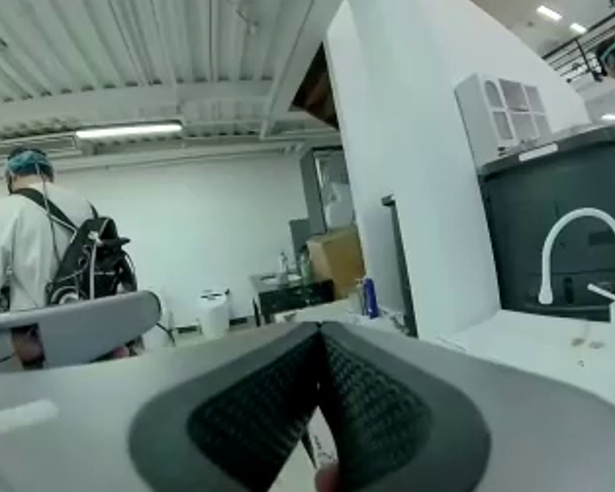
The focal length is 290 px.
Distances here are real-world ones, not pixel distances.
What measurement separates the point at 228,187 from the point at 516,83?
152.49 inches

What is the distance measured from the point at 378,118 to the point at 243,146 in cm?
343.6

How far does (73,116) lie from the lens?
278.9cm

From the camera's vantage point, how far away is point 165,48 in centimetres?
185.6

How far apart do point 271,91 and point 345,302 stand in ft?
7.710

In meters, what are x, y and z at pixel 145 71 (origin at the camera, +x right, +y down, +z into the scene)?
(-1.609, -1.608, 2.333)

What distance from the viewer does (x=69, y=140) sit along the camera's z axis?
3114mm

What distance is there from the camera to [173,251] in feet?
13.623

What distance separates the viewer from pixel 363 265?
2024 millimetres

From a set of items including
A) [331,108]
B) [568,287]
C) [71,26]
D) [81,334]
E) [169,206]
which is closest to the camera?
[81,334]

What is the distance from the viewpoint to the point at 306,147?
4.375 metres

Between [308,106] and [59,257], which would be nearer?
[59,257]

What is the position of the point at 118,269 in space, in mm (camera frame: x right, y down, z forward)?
(-688, 110, 1005)

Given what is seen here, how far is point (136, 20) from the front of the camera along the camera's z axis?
5.335ft

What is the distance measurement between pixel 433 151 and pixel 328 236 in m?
1.318

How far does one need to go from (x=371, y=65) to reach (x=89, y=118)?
3.628 m

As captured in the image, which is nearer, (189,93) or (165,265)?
(189,93)

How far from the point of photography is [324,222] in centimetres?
283.5

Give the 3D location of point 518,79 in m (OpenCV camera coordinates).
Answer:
(2.122, -1.562, 2.216)

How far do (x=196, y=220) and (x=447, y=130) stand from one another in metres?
3.933

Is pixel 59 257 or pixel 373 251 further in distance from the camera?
pixel 373 251

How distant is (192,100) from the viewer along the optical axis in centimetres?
273.7

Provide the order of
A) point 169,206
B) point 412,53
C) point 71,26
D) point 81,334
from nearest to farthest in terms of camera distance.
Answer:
point 81,334, point 412,53, point 71,26, point 169,206
